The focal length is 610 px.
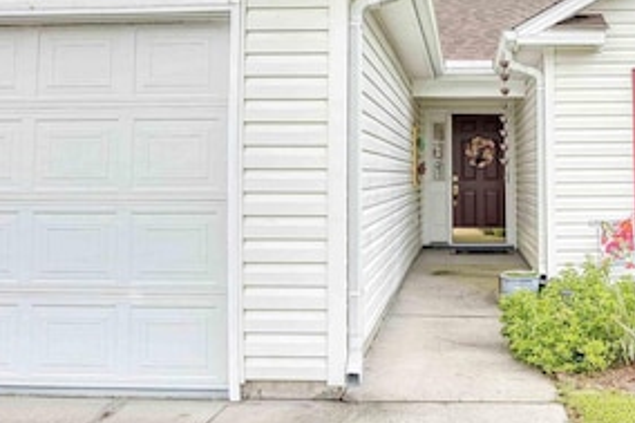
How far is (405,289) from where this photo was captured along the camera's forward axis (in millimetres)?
7075

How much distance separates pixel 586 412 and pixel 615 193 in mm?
3423

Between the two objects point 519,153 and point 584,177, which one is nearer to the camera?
point 584,177

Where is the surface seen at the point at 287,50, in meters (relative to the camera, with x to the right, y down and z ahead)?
(-0.16, -0.99, 3.77)

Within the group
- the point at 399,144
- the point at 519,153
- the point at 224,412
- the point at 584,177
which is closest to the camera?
the point at 224,412

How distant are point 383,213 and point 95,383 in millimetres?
2693

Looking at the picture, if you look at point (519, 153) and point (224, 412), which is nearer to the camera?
point (224, 412)

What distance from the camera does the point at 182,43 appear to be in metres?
4.03

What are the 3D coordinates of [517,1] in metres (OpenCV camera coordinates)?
(3.53, -3.73, 10.09)

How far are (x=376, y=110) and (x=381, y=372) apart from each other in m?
2.26

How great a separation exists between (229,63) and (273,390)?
6.53 ft

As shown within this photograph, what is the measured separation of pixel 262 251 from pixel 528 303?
211 cm

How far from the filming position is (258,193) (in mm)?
3889

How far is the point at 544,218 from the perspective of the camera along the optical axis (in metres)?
6.24

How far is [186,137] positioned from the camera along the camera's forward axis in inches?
160

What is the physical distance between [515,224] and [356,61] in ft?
20.9

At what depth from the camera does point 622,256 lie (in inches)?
226

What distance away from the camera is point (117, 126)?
417 cm

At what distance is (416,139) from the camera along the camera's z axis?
9204 millimetres

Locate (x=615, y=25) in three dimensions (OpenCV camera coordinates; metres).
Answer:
(3.12, -1.95, 5.79)

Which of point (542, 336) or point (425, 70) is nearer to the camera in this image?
point (542, 336)

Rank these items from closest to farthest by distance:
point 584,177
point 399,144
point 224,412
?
point 224,412 < point 584,177 < point 399,144

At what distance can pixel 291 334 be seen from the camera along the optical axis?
391 cm
